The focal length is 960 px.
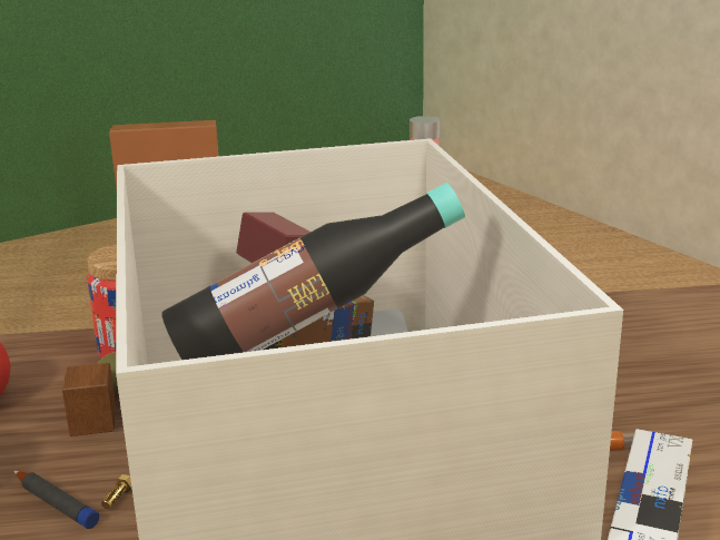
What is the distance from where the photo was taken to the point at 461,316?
2.903 ft

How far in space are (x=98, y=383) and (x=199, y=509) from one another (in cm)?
32.0

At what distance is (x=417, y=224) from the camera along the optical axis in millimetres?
704

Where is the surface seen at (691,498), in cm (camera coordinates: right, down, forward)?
(26.4, 18.2, 76.6)

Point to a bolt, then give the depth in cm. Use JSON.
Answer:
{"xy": [117, 491], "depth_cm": 77.4}

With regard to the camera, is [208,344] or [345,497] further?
[208,344]

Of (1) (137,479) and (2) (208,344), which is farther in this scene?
(2) (208,344)

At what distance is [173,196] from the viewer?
35.33 inches

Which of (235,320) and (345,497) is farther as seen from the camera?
(235,320)

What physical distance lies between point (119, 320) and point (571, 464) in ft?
0.984

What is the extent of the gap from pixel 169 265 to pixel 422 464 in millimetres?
417

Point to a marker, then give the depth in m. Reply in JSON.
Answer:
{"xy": [59, 499], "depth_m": 0.758}

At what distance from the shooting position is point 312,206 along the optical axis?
93.3 centimetres

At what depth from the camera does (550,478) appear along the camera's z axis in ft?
2.030

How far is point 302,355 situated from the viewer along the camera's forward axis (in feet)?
1.783

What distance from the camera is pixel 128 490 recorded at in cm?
78.5

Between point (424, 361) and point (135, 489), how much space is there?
18.3 cm

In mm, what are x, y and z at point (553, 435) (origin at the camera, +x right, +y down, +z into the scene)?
(122, 105, 606)

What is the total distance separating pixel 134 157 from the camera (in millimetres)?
2854

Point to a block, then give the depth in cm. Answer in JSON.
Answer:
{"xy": [89, 399], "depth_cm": 85.3}
